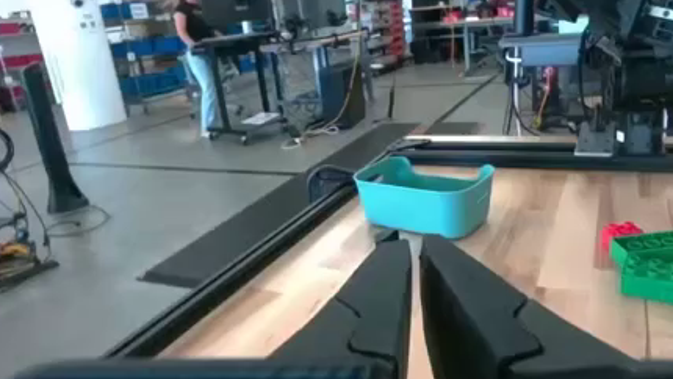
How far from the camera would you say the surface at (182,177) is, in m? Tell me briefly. About 3.40 metres from the camera.
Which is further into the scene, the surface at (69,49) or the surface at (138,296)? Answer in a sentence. The surface at (69,49), it's more distant.
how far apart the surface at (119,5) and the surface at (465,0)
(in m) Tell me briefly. Approximately 3.34 metres.
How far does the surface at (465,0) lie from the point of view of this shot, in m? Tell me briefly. Roughly 4.52 metres from the viewpoint.
